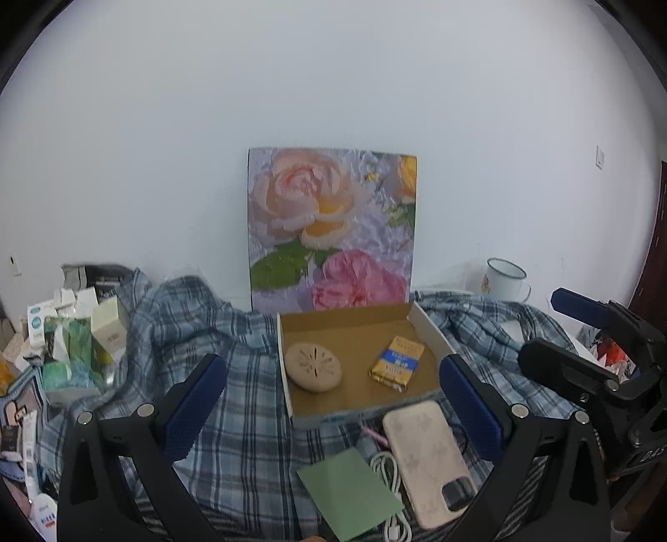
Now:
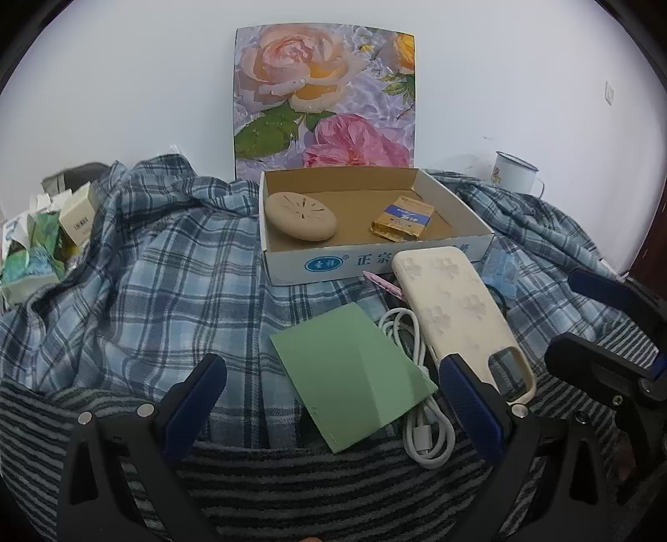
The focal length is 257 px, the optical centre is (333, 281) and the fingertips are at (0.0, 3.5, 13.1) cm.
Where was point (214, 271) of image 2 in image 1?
[246, 411]
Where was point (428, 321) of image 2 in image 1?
[403, 465]
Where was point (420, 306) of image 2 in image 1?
[399, 455]
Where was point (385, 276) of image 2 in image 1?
[377, 426]
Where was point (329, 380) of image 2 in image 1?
[337, 502]
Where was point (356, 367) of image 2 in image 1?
[354, 493]
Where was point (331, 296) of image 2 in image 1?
[338, 438]
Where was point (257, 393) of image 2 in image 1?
[291, 507]
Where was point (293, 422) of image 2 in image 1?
[316, 526]
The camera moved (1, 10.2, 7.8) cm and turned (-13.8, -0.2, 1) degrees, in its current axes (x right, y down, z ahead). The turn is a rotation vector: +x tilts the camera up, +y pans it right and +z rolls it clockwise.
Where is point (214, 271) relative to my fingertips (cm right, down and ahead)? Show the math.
Match in image 1: (246, 411)
Lens distortion: too large to triangulate
Depth by eye ≈ 23.0 cm
Right of the camera ≈ -11.5 cm
Down from the camera ≈ -1.0 cm
From the fingertips = (right, down, depth) - fingertips = (-11.5, -1.0, 23.0) - (0.0, 3.5, 13.1) = (-11.5, -4.5, 9.9) cm
If I closed now, would that point be between the fingertips? no
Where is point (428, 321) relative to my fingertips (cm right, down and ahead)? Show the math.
Match in image 1: (403, 465)
Lens distortion: too large to triangulate
Depth by eye ≈ 15.8 cm
Right of the camera ≈ 6.2 cm
Down from the camera ≈ 2.6 cm
From the fingertips = (right, down, depth) - fingertips = (6.2, 2.6, 15.8) - (0.0, 3.5, 13.1) = (6.2, -0.9, 2.7) cm
If I closed now, would that point be between the fingertips? no
